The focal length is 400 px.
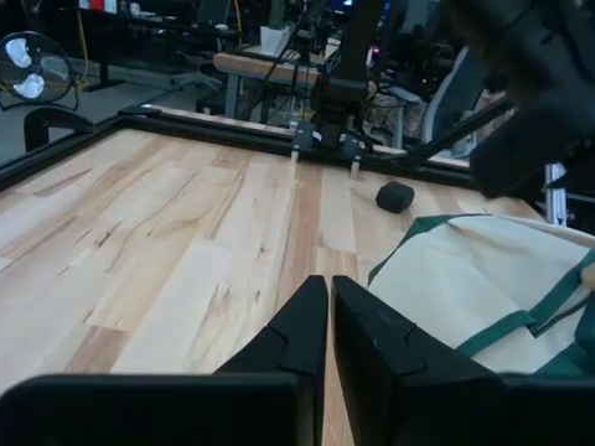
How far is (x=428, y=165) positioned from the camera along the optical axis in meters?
0.788

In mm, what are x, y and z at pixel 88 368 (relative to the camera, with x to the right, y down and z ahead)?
(-144, 101, 273)

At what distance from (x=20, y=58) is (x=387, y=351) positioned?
4.244 meters

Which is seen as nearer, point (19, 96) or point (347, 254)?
point (347, 254)

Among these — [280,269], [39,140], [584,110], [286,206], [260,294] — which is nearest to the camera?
[584,110]

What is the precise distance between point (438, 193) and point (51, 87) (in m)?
3.736

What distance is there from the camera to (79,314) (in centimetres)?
31.8

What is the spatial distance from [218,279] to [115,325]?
4.09 inches

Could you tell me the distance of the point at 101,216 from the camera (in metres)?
0.459

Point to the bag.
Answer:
[477, 297]

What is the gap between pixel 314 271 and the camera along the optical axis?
0.428 m

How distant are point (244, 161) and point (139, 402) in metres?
0.684

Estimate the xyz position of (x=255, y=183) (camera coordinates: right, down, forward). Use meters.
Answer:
(-0.064, -0.060, 0.618)

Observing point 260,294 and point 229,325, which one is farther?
point 260,294

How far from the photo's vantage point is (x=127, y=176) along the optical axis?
0.569m

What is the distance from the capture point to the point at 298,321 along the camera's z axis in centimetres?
7.7

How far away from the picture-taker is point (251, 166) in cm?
68.9

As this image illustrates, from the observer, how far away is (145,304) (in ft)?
1.117
